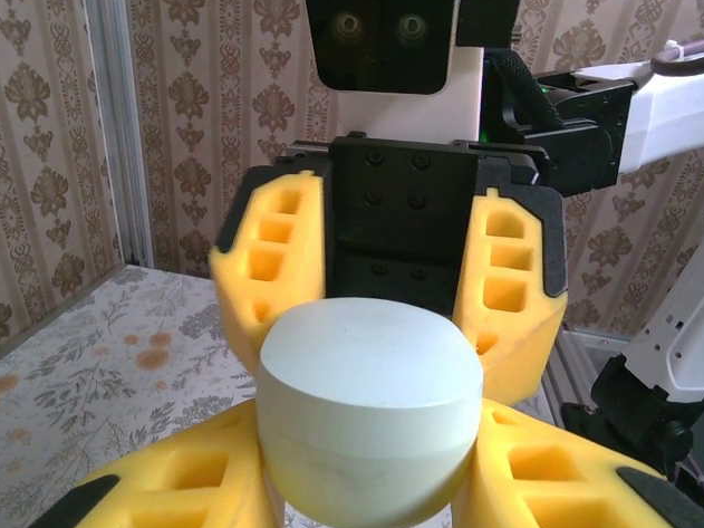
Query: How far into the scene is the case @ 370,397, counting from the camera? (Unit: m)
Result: about 0.060 meters
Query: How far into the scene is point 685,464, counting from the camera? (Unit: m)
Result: about 0.508 meters
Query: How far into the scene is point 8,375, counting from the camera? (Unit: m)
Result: about 0.523 meters
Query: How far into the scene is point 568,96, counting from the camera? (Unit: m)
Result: about 0.221 meters
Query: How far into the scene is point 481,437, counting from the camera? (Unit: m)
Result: about 0.071 meters
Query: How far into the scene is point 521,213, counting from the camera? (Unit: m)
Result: about 0.124 meters
